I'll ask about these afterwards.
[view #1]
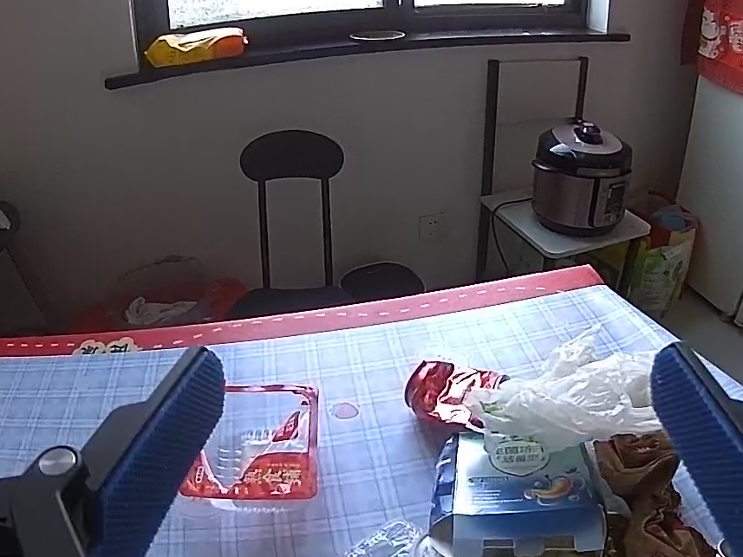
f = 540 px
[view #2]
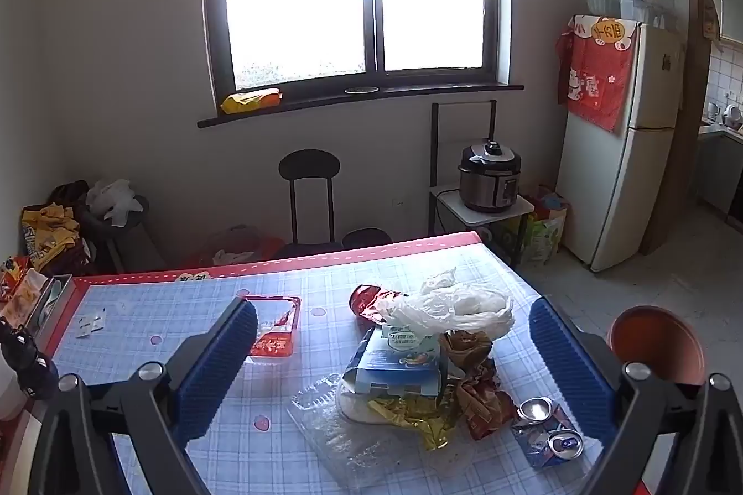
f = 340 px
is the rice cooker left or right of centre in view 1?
right
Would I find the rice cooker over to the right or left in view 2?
right
